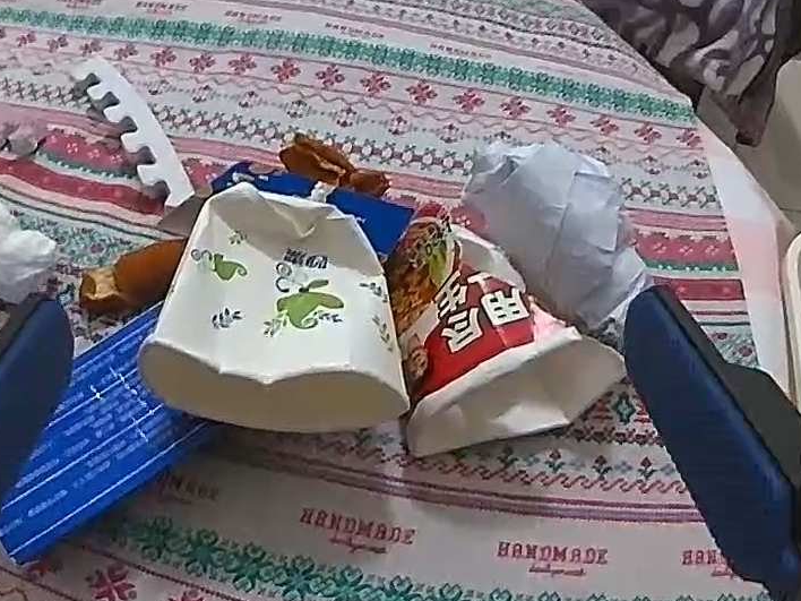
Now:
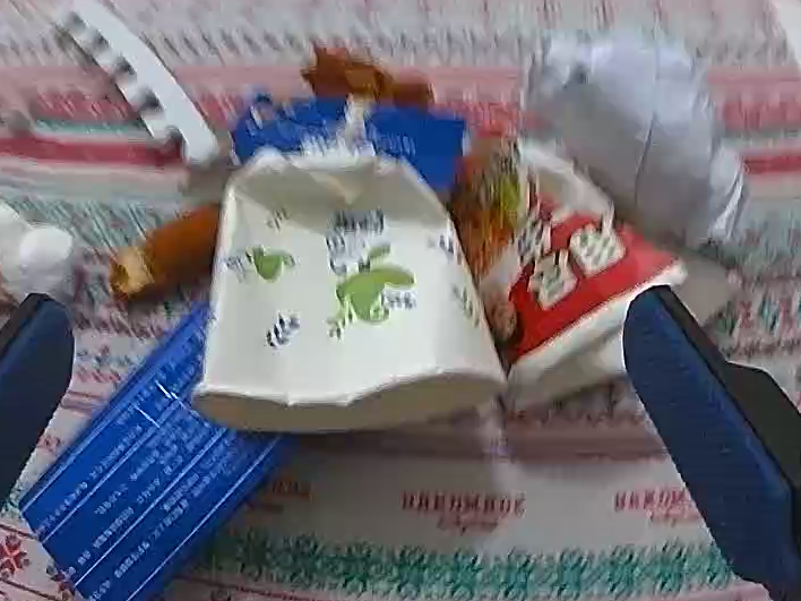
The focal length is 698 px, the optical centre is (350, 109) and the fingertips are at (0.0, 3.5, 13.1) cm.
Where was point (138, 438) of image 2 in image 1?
[78, 403]
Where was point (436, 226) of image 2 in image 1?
[370, 275]
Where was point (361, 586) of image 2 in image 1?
[250, 584]
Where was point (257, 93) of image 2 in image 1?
[238, 163]
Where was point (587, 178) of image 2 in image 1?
[505, 256]
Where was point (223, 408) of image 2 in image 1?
[162, 367]
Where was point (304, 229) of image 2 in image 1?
[259, 251]
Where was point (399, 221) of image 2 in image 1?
[340, 266]
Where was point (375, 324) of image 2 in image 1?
[304, 330]
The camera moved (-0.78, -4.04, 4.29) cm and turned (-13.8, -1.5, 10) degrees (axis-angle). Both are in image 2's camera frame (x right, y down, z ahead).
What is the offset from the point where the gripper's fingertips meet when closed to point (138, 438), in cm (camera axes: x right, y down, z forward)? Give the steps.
Match in image 1: (78, 403)
Lens distortion: noticeable, but triangulation still works here
With the camera's turn undone = (78, 403) rotated by (13.8, 1.5, -10) degrees = (154, 256)
Parallax in y = 256 - 438 = -182 px
Pixels from centre = 256 - 109 = 147 px
Depth = (focal length * move down - pixels from centre * move ahead) / parallax = (698 * (-4.04) - 147 * 4.29) / (-182) = (-2819.92 - 630.63) / (-182) = -3450.55 / (-182) = 19.0 cm
Right of the camera ~ -6.5 cm
Down from the camera ~ 10.1 cm
From the fingertips = (right, down, depth) - fingertips = (-6.5, 10.1, 19.0) - (0.0, 3.5, 13.1) = (-6.5, 6.6, 5.9) cm
Would closing now pinch that exact spot? no
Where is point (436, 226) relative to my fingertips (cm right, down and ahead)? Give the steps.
Match in image 1: (370, 275)
Lens distortion: small
With the camera's turn undone = (370, 275) rotated by (13.8, 1.5, -10) degrees = (401, 97)
Parallax in y = 97 - 226 = -129 px
Pixels from centre = 97 - 109 = -12 px
Depth = (focal length * move down - pixels from centre * move ahead) / parallax = (698 * (-4.04) - (-12) * 4.29) / (-129) = (-2819.92 - (-51.48)) / (-129) = -2768.44 / (-129) = 21.5 cm
Right of the camera = (x - centre x) * depth / focal length = (436 - 350) * 21.5 / 698 = 2.6 cm
Down from the camera = (y - centre y) * depth / focal length = (226 - 109) * 21.5 / 698 = 3.6 cm
From the fingertips = (right, down, depth) - fingertips = (2.6, 3.6, 21.5) - (0.0, 3.5, 13.1) = (2.6, 0.1, 8.4) cm
Would closing now pinch that exact spot? no
